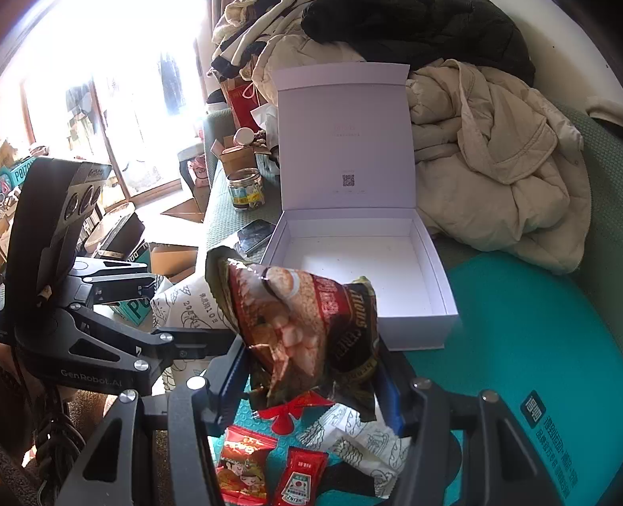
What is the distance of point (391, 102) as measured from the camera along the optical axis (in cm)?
34.3

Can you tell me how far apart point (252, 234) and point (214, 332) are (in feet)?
1.088

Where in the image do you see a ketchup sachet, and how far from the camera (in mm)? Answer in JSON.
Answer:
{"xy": [298, 481], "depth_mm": 143}

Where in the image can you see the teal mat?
[529,334]

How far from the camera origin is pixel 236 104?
0.836m

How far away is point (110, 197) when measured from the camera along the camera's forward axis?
1.820 metres

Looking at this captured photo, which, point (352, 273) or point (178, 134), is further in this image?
point (178, 134)

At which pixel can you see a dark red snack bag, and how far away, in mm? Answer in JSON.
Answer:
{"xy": [306, 322], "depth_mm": 80}

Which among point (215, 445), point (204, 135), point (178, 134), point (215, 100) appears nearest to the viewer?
point (215, 445)

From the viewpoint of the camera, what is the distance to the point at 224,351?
5.22 inches

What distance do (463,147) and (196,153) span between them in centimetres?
134.2

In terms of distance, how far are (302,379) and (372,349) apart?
0.030m

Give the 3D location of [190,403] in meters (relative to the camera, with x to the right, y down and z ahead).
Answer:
(-0.038, 0.047, 0.060)

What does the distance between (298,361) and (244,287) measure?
34mm

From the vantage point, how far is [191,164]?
4.075 feet

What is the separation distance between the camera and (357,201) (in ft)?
1.277

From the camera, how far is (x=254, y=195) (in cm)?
52.1

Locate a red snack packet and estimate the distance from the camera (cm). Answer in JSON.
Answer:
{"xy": [242, 469], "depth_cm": 14.3}

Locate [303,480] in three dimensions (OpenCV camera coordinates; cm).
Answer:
(-0.6, 19.8, 14.4)

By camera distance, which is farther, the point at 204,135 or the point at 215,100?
the point at 215,100

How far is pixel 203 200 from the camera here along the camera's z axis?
1289 millimetres

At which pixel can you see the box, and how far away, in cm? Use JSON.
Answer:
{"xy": [445, 282], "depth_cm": 24.5}
